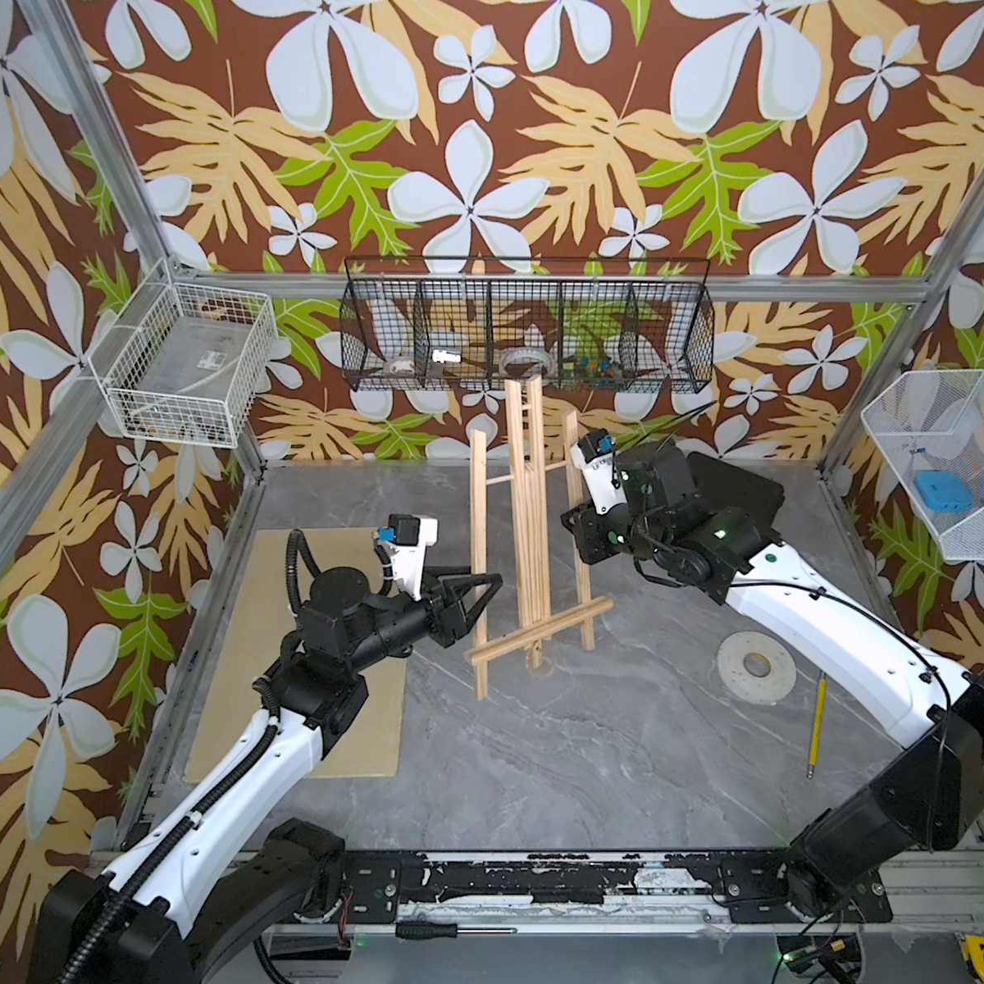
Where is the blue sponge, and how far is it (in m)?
(945, 493), 0.829 m
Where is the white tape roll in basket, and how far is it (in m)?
(526, 360), 1.000 m
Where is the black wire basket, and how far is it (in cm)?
(421, 323), 98.3 cm
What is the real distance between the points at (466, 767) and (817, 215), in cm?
95.0
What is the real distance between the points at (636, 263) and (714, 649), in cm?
62.3
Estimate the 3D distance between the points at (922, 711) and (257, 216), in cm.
99.6
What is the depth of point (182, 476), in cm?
100.1
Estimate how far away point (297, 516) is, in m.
1.15
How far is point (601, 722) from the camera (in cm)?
89.8
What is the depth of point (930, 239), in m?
0.91
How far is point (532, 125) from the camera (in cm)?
78.7
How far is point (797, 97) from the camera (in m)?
0.76
